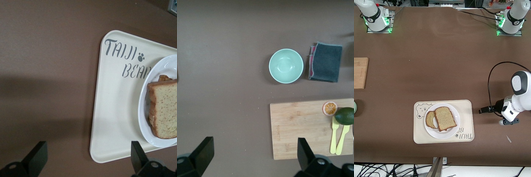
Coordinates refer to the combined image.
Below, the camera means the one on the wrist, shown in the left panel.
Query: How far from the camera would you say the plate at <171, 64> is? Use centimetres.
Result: about 32.2cm
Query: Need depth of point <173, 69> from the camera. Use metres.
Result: about 0.334m
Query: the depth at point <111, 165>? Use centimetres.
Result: about 31.6cm
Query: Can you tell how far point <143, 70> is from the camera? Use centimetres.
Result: about 31.8cm
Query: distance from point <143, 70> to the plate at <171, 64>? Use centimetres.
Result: about 7.1cm
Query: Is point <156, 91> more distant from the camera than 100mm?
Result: yes
